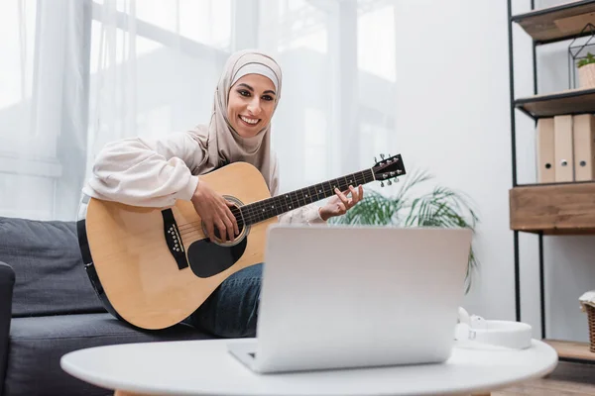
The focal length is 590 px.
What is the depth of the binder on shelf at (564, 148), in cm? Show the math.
Edge pixels: (563, 115), (564, 182)
Physical size ≈ 25.2 cm
Size in pixels = √((564 − 563)² + (182 − 115)²) = 67 px
Distance = focal length × physical size / size in pixels = 590 × 25.2 / 67 = 221.9 cm
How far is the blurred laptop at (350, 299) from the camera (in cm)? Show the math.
Edge pixels: (230, 345), (453, 345)
Physical size ≈ 26.4 cm
Size in pixels = 453 − 230 = 223 px
Distance = focal length × physical size / size in pixels = 590 × 26.4 / 223 = 69.8 cm
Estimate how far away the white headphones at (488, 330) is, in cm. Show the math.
Edge pixels: (456, 324), (531, 338)
Physical size ≈ 11.6 cm
Size in pixels = √((531 − 456)² + (338 − 324)²) = 76 px
Distance = focal length × physical size / size in pixels = 590 × 11.6 / 76 = 90.1 cm
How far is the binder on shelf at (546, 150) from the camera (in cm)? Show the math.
Edge pixels: (545, 118), (546, 183)
Physical size ≈ 25.2 cm
Size in pixels = √((546 − 545)² + (183 − 118)²) = 65 px
Distance = focal length × physical size / size in pixels = 590 × 25.2 / 65 = 228.7 cm
